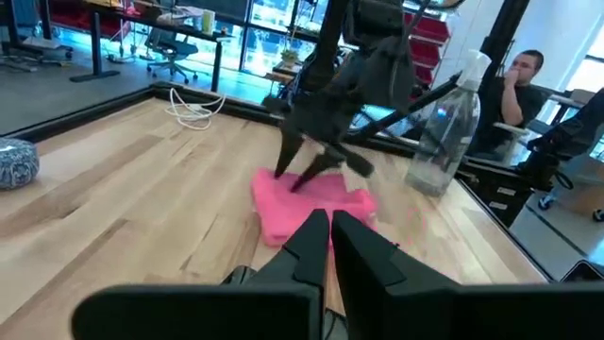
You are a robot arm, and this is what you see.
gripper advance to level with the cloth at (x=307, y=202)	0.300 metres.
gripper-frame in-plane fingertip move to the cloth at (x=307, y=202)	0.007 metres to the left; 0.132 metres down.
